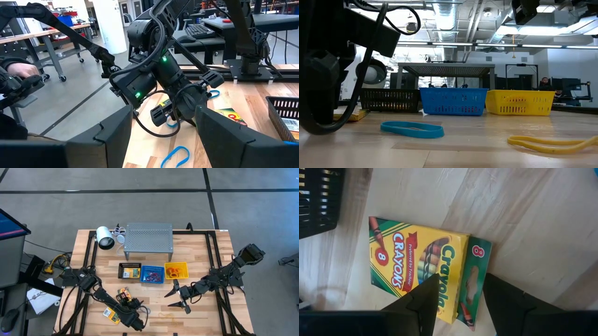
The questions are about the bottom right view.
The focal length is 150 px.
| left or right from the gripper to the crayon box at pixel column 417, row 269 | left |
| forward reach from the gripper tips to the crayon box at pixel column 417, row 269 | 1.2 cm |
